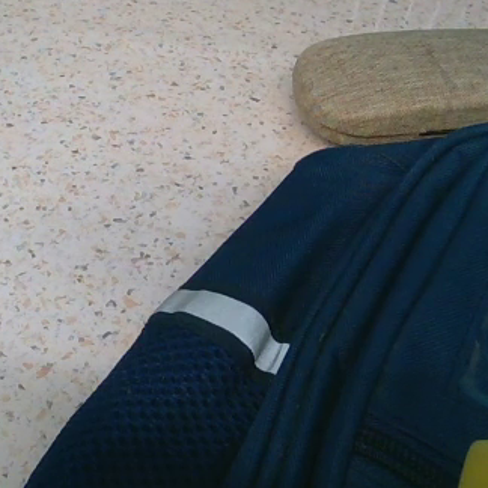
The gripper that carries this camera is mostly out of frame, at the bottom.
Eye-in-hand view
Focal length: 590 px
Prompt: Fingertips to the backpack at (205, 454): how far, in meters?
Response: The fingertips are 0.048 m from the backpack at (205, 454).

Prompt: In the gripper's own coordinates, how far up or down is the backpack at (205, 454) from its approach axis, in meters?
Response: The up/down move of the end effector in its own frame that lines it up with the backpack at (205, 454) is 0.032 m down.

